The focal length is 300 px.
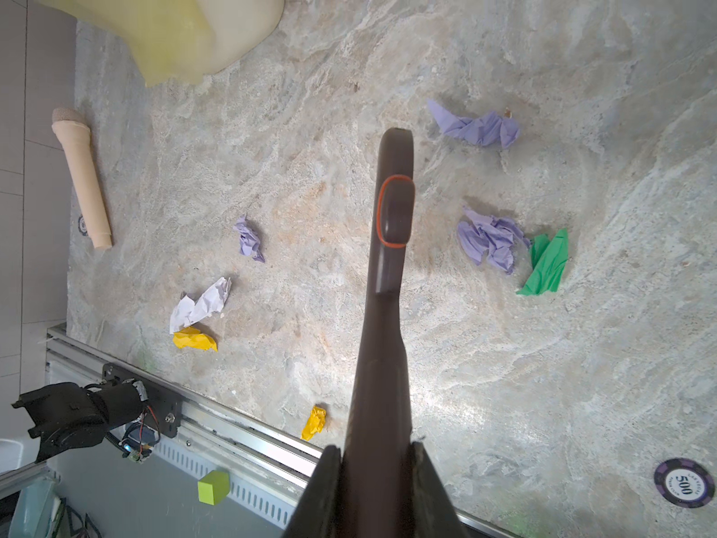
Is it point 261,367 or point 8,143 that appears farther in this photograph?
point 8,143

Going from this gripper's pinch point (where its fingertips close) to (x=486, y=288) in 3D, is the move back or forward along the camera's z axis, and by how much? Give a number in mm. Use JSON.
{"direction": "forward", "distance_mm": 226}

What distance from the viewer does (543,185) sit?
0.978ft

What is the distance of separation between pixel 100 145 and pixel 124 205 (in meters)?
0.122

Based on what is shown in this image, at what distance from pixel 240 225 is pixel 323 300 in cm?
15.7

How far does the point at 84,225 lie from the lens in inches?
23.73

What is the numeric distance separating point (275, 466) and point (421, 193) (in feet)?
1.315

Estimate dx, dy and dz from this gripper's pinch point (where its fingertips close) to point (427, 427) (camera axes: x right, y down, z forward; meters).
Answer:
(0.079, 0.117, 0.247)

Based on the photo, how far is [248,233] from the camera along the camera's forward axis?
0.422m

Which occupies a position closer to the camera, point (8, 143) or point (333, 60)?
point (333, 60)

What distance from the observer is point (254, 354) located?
0.439 m

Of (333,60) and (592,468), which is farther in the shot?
(333,60)

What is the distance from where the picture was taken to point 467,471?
0.320 m

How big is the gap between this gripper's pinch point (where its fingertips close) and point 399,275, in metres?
0.072

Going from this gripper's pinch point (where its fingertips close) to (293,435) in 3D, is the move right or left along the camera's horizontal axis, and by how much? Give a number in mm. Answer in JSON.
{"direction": "left", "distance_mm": 92}

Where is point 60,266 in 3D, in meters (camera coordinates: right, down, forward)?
(-0.656, -0.006, 0.685)

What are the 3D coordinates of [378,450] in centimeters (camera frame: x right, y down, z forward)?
(0.5, 4.6, 7.8)

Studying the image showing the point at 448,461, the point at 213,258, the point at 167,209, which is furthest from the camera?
the point at 167,209

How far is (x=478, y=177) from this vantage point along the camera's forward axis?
1.058 ft

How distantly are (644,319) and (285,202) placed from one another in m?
0.409

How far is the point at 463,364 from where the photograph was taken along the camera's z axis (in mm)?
324

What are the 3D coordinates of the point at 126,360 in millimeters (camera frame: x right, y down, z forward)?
(-426, 158, 556)

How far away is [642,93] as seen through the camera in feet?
0.886

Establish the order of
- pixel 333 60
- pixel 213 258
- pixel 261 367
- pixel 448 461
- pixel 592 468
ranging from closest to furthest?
1. pixel 592 468
2. pixel 448 461
3. pixel 333 60
4. pixel 261 367
5. pixel 213 258

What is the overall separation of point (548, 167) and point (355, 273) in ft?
0.748

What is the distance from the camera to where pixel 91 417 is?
42.7 centimetres

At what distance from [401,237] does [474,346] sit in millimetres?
236
